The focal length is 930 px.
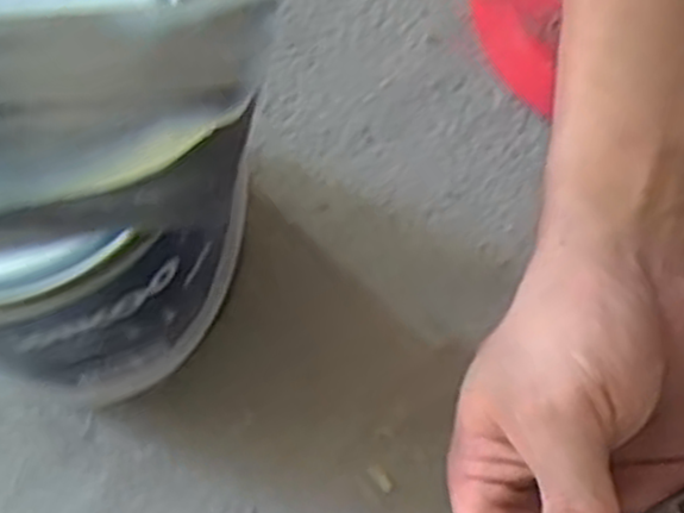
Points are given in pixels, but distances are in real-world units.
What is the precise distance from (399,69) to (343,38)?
33mm

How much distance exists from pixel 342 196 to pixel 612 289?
0.634ft

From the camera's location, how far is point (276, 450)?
41.6 cm

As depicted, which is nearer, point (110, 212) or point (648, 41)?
point (110, 212)

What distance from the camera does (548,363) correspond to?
0.28 metres

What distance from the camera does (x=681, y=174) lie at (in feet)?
1.05

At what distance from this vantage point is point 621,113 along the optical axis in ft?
1.07

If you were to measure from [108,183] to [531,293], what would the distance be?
0.447 ft

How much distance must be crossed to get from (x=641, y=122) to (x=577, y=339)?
8.8cm

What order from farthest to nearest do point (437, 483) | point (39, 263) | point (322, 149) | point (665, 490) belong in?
point (322, 149) > point (437, 483) > point (665, 490) > point (39, 263)

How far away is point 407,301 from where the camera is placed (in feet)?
1.45

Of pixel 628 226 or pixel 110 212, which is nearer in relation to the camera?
pixel 110 212

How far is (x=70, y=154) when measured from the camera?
0.28 m

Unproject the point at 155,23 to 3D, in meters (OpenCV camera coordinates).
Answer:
(-0.059, -0.074, 0.297)

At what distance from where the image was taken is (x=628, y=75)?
0.33 m

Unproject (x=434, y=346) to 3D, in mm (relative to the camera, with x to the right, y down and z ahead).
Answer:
(43, 42, 436)

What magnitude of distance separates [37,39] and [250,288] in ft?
0.56

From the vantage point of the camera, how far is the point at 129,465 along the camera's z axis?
413 mm

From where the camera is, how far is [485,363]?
0.973 feet

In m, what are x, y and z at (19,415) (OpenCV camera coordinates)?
(-0.147, 0.073, 0.414)

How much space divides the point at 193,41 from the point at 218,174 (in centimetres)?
4.4

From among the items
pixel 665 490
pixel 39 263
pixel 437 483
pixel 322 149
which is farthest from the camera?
pixel 322 149

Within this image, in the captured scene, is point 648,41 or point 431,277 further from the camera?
point 431,277
